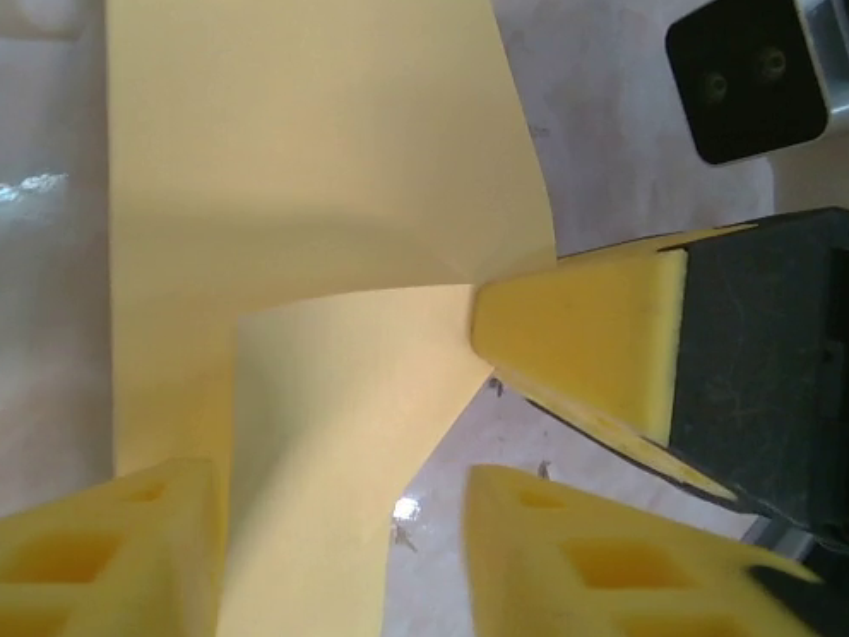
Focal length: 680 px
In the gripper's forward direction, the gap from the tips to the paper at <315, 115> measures 0.09 m.
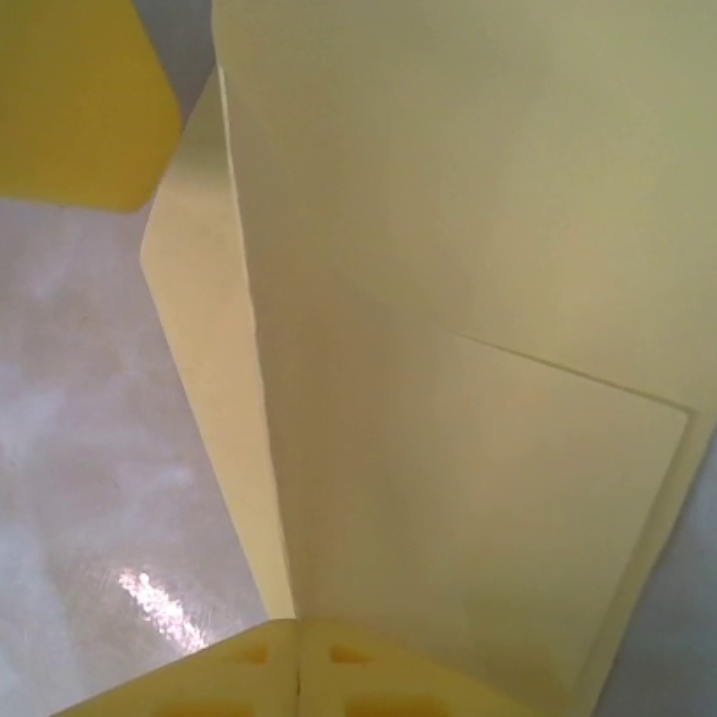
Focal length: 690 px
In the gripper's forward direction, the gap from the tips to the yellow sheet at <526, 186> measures 0.03 m.
